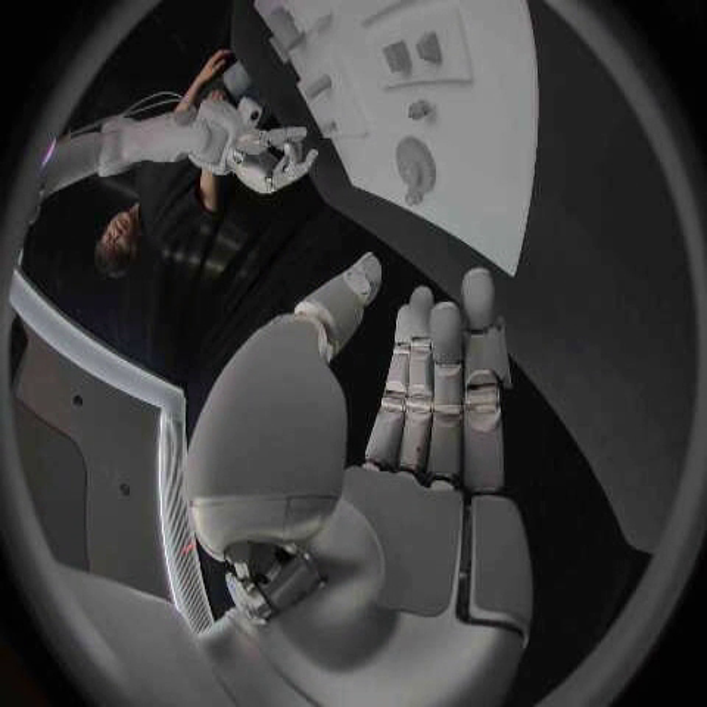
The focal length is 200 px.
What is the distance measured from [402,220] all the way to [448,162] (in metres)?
0.201

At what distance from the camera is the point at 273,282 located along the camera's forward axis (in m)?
1.172

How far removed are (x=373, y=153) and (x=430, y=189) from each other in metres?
0.124

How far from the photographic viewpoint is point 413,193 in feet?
0.757

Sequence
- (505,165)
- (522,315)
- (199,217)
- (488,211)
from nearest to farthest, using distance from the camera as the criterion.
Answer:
1. (505,165)
2. (488,211)
3. (522,315)
4. (199,217)

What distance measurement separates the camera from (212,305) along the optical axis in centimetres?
110.2

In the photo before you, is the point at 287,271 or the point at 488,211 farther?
the point at 287,271

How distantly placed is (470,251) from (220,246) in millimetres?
1181

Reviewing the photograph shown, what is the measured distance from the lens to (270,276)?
117.3cm

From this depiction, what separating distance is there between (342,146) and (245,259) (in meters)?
0.969

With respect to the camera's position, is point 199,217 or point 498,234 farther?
point 199,217

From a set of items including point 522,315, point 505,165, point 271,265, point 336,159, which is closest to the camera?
point 505,165

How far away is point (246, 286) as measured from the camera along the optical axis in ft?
3.780

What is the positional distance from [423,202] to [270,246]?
107.8 centimetres

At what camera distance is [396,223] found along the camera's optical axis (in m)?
0.383

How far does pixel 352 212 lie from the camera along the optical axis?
575 mm

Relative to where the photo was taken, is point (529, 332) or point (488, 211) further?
point (529, 332)

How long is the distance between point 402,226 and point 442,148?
225 mm

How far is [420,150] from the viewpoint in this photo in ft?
0.562

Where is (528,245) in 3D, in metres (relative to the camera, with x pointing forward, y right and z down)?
(0.146, 0.173, -0.089)

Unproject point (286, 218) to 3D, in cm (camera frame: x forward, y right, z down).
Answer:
(99.8, -39.9, -62.2)

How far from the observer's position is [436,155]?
16.2 centimetres

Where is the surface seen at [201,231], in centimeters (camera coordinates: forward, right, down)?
(78.3, -81.3, -51.7)
